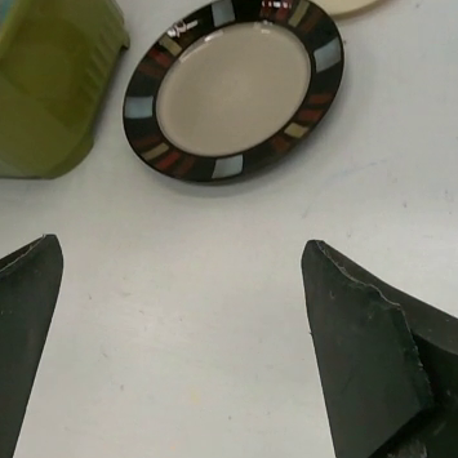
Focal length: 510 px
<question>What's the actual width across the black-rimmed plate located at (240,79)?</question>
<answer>Edge to edge, the black-rimmed plate located at (240,79) spans 21.9 centimetres.</answer>
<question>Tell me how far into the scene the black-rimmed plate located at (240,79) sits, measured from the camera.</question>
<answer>Relative to the camera, the black-rimmed plate located at (240,79) sits at a depth of 49.6 centimetres.</answer>
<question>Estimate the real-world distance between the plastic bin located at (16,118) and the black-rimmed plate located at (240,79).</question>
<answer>The estimated distance from the black-rimmed plate located at (240,79) to the plastic bin located at (16,118) is 21.4 centimetres.</answer>
